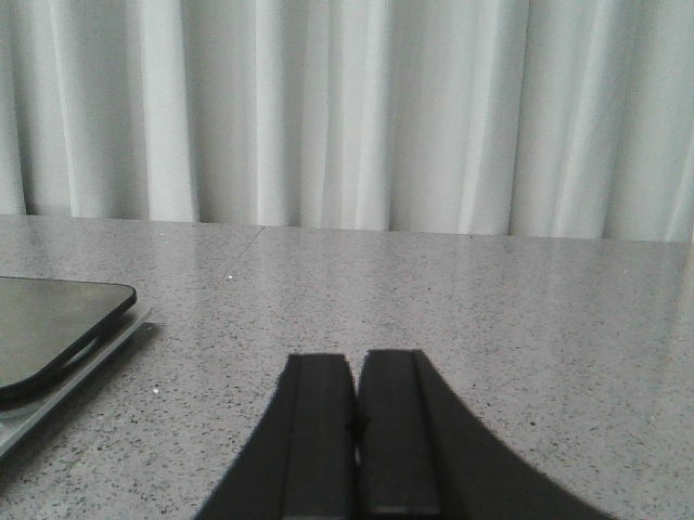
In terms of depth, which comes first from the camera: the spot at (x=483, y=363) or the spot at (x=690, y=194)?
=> The spot at (x=483, y=363)
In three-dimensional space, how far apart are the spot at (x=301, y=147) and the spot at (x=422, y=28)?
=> 0.217 m
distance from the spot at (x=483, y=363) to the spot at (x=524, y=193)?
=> 0.403 m
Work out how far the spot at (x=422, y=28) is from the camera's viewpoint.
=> 0.679 m
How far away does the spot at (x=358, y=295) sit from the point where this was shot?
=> 0.497 m
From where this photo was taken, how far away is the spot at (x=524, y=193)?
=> 0.723 m
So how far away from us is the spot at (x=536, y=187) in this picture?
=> 0.718 m
